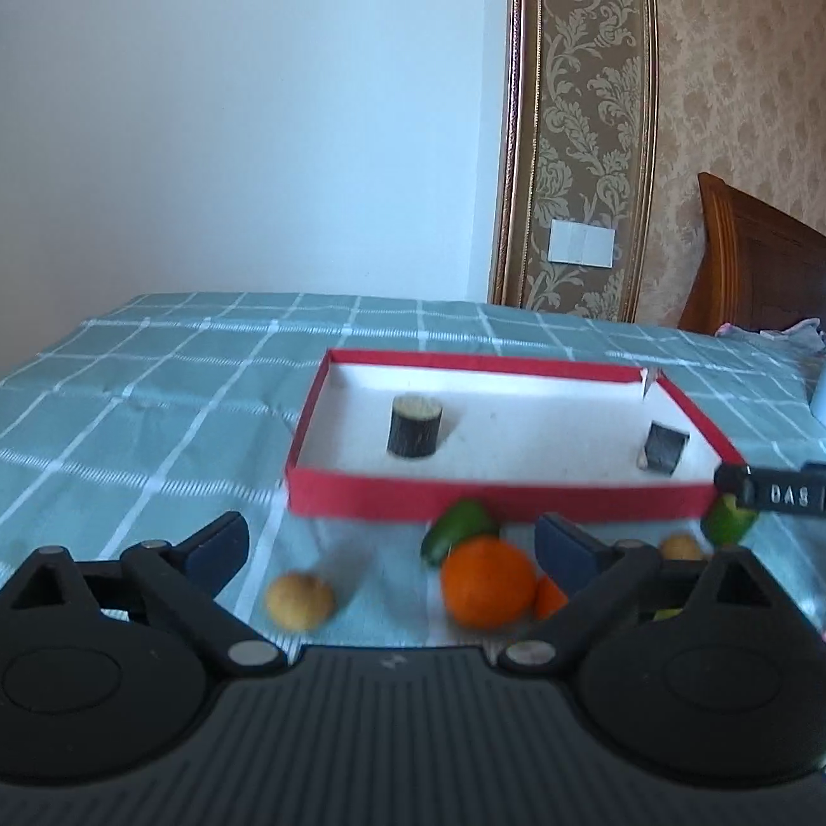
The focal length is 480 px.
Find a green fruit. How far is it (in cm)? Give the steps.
Position in the image: (460, 531)
Edges: (420, 549), (489, 513)
Apparent size = sqrt((489 - 420)^2 + (549 - 513)^2) = 78 px
Physical size: about 4.0 cm
Distance from the camera = focal length * physical size / apparent size = 480 * 4.0 / 78 = 24.6 cm
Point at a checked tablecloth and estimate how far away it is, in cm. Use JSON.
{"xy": [120, 413], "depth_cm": 35.1}
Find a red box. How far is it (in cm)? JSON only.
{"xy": [373, 498], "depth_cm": 25.3}
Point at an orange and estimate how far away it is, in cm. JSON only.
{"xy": [490, 582], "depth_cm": 18.8}
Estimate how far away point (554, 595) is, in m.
0.185
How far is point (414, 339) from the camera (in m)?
0.550
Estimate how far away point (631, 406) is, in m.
0.413
